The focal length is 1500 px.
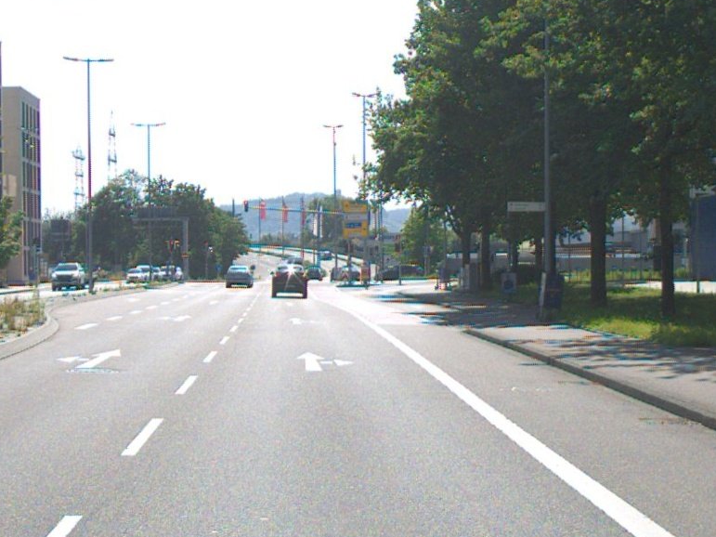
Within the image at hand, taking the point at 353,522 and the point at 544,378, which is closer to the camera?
the point at 353,522

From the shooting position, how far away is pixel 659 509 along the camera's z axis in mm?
9808

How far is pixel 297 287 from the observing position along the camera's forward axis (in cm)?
7675

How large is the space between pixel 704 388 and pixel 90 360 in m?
10.9

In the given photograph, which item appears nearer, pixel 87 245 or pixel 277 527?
pixel 277 527

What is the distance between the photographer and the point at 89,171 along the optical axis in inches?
2686

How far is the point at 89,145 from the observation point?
224 feet

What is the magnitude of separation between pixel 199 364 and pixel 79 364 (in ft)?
6.17

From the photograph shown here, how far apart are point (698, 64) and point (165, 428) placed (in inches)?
842

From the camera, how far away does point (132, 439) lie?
13.6 meters

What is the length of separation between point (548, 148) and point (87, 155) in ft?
91.7

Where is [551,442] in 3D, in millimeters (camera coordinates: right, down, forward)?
(1745, 1502, 13564)

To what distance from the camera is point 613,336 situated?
98.4ft

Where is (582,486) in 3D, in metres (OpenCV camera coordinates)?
(1.63, 1.50, 10.89)

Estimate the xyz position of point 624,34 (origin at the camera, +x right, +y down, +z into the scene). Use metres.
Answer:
(5.59, -4.67, 31.50)

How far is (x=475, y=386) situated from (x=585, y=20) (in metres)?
15.2

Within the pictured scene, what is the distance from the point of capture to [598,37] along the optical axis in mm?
34249

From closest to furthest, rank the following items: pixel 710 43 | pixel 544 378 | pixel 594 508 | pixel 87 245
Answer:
1. pixel 594 508
2. pixel 544 378
3. pixel 710 43
4. pixel 87 245

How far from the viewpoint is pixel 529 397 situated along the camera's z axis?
18215 mm

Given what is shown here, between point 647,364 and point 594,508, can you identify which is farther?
point 647,364

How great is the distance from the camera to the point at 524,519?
30.9ft

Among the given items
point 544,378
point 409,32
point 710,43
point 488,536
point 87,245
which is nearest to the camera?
point 488,536

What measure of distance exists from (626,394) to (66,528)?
37.3 feet
